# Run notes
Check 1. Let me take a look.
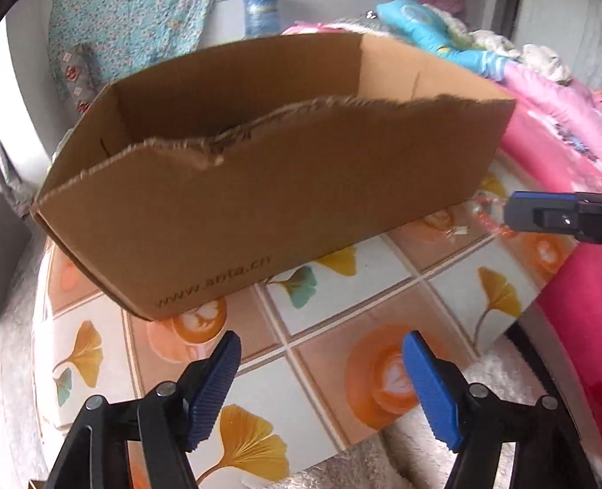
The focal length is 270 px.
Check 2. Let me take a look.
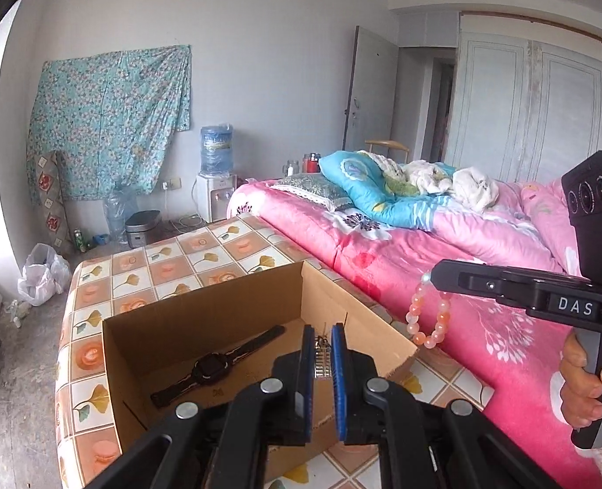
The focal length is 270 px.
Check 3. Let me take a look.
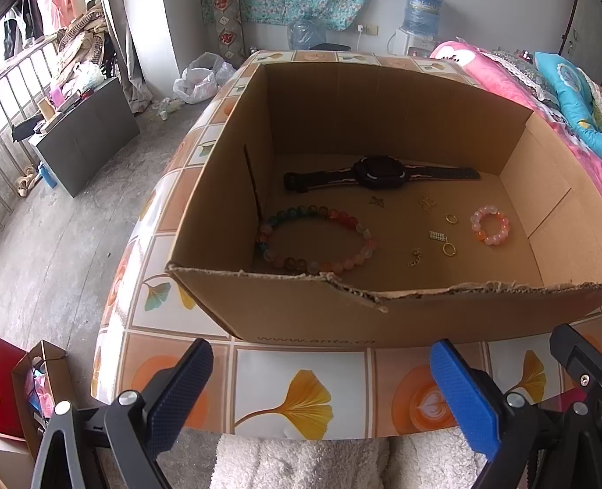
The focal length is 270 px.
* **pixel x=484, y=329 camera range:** 13.6 centimetres
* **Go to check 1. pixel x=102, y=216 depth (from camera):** 8.7 centimetres
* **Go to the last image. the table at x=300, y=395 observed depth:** 16.5 centimetres
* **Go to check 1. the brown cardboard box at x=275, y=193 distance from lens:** 12.3 centimetres
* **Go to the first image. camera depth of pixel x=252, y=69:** 25.6 centimetres
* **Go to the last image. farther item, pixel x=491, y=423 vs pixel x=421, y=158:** Pixel x=421, y=158
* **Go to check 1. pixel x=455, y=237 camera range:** 19.4 centimetres
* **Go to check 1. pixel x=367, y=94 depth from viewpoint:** 30.9 centimetres
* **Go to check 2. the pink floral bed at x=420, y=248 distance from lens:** 66.7 centimetres
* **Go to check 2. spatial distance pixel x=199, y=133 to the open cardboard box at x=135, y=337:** 207.3 centimetres
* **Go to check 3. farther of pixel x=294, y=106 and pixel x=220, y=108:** Pixel x=220, y=108
